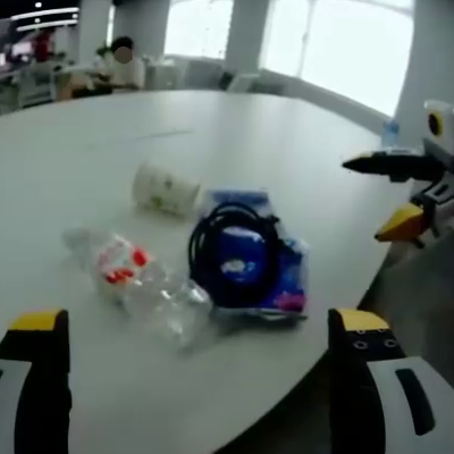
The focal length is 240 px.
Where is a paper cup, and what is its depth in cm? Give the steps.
Position in the image: (158, 188)
Edge pixels: (134, 181), (195, 201)
Size in the image = √((195 - 134)² + (201 - 181)²) = 64 px
Physical size ≈ 8.6 cm
Depth = focal length · physical size / size in the image = 240 · 8.6 / 64 = 32.2 cm
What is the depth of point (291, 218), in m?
0.380
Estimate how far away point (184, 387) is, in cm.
16.4
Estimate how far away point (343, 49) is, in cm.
168.3
